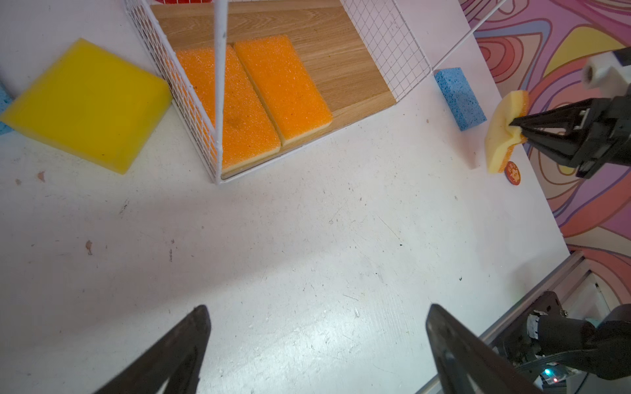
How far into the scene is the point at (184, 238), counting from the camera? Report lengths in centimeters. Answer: ~20.2 centimeters
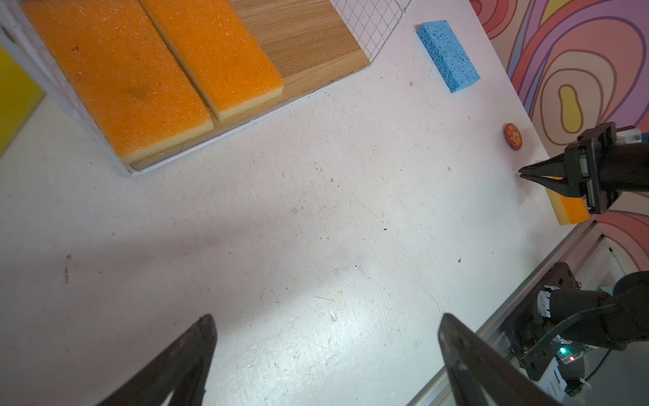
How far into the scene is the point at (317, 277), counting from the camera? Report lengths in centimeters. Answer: ~21.8 centimeters
